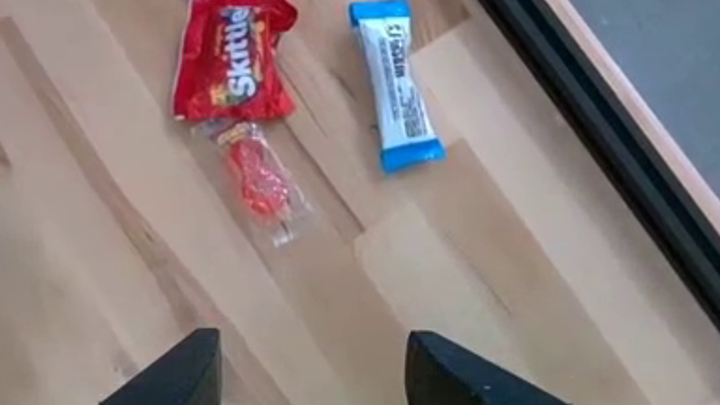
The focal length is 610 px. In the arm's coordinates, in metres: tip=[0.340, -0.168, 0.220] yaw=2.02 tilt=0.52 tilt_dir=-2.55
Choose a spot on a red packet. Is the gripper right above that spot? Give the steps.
Red packet: at (231, 51)
Spot straight below the gripper: (326, 357)
Offset right in the picture ≈ -0.049 m
Offset up in the picture ≈ 0.163 m
Picture right, in the arm's axes = (cos(yaw), sin(yaw)) = (cos(2.02), sin(2.02)) = (-0.434, 0.901)
Picture up, in the arm's axes = (-sin(yaw), cos(yaw)) = (-0.901, -0.434)
Move = offset right × picture right + offset up × picture up = -0.049 × (-0.434, 0.901) + 0.163 × (-0.901, -0.434) = (-0.126, -0.115) m
New position = tip + move = (0.340, -0.168) + (-0.126, -0.115) = (0.214, -0.283) m
Distance to move = √((-0.126)² + (-0.115)²) = 0.171 m
Lined up (within 0.02 m)? 0.171 ≥ 0.02, so no
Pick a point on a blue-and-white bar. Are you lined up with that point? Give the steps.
Blue-and-white bar: at (398, 87)
Spot straight below the gripper: (326, 357)
Offset right in the picture ≈ 0.040 m
Offset up in the picture ≈ 0.142 m
Picture right, in the arm's axes = (cos(yaw), sin(yaw)) = (cos(2.02), sin(2.02)) = (-0.434, 0.901)
Picture up, in the arm's axes = (-sin(yaw), cos(yaw)) = (-0.901, -0.434)
Move = offset right × picture right + offset up × picture up = 0.040 × (-0.434, 0.901) + 0.142 × (-0.901, -0.434) = (-0.145, -0.026) m
New position = tip + move = (0.340, -0.168) + (-0.145, -0.026) = (0.195, -0.194) m
Distance to move = √((-0.145)² + (-0.026)²) = 0.147 m
Lined up (within 0.02 m)? 0.147 ≥ 0.02, so no
